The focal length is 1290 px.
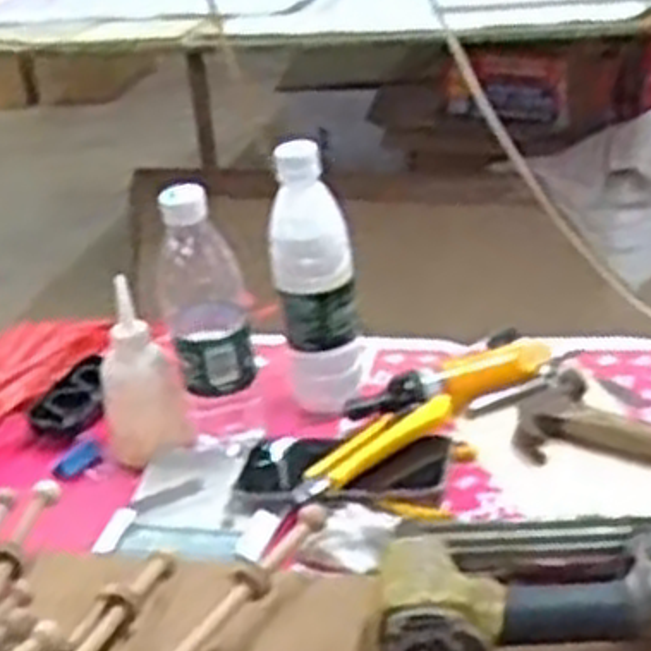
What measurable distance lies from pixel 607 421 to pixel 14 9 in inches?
57.02

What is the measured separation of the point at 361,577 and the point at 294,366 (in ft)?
0.784

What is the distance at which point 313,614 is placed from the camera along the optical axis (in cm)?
82.8

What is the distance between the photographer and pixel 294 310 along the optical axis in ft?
3.304

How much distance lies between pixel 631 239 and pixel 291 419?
44.90 inches

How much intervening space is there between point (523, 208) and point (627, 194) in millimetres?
217

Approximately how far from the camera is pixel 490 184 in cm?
211.3

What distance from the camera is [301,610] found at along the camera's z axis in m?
0.835

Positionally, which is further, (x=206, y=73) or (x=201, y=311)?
(x=206, y=73)

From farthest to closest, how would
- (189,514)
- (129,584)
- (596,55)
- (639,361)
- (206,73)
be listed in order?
1. (206,73)
2. (596,55)
3. (639,361)
4. (189,514)
5. (129,584)

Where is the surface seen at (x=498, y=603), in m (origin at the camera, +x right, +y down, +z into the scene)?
(0.101, 0.162, 0.758)

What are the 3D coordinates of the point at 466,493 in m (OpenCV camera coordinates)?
(0.101, 0.121, 0.930)

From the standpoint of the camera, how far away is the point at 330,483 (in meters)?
0.921

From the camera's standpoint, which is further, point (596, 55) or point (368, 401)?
point (596, 55)

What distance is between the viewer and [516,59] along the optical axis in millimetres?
1933

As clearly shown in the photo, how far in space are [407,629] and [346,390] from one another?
0.330 meters

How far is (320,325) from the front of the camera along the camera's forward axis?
3.312 feet

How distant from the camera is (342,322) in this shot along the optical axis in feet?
3.296

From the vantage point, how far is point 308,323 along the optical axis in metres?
1.014

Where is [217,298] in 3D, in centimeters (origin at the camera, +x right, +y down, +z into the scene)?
(-8.2, -2.1, 97.3)

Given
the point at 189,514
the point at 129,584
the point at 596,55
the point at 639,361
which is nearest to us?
the point at 129,584

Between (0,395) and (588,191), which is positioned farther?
(588,191)

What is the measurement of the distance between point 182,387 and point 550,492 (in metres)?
0.280
